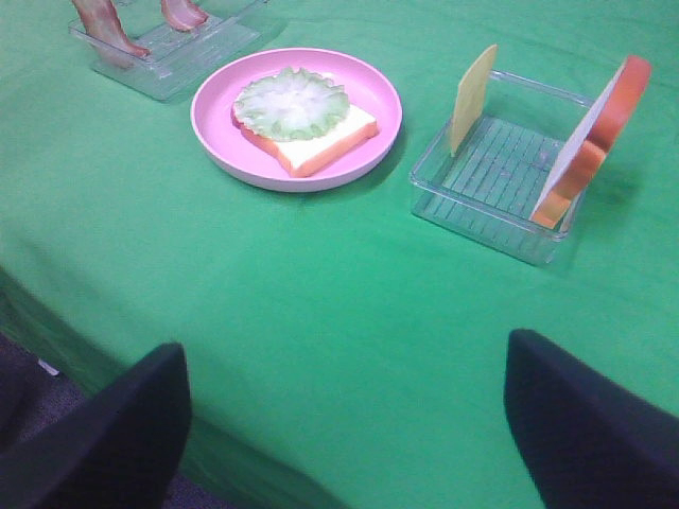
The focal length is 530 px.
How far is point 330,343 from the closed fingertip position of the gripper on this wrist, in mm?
271

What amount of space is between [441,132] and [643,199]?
0.195m

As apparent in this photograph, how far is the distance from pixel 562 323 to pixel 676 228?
160mm

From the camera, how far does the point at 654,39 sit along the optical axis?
0.674 meters

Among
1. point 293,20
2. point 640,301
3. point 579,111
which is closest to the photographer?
point 640,301

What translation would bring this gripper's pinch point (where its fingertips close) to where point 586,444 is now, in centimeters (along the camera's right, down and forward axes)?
(4.0, 0.3, -3.3)

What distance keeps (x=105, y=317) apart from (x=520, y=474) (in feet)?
1.016

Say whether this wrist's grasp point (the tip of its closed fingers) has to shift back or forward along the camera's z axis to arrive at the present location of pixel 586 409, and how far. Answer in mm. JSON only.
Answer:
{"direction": "back", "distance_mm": 33}

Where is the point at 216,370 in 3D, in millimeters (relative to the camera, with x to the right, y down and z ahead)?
(-86, 95, 372)

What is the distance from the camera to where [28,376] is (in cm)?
107.3

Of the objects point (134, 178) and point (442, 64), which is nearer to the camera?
point (134, 178)

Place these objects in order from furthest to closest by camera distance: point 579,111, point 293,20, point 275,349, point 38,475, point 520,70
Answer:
point 293,20 → point 520,70 → point 579,111 → point 275,349 → point 38,475

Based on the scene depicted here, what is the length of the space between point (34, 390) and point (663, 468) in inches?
47.71

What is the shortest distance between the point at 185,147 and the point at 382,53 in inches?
10.57

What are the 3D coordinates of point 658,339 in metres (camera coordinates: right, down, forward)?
(0.237, 0.078, 0.398)

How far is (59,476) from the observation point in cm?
6.9

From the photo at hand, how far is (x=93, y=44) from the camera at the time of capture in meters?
0.577

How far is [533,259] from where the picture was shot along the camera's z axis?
1.430ft

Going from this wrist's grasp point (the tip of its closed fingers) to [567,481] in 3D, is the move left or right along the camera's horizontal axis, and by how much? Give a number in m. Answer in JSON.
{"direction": "right", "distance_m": 0.040}

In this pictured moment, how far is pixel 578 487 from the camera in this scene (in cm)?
9.1

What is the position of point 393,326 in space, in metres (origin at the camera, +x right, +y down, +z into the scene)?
(0.040, 0.068, 0.398)

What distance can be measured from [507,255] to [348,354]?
0.164 metres

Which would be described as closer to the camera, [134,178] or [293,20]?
[134,178]

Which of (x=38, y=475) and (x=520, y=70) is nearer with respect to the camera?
(x=38, y=475)

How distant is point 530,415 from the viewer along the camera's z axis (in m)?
0.108

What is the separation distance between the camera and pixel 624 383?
14.74 inches

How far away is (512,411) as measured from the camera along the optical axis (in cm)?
11.7
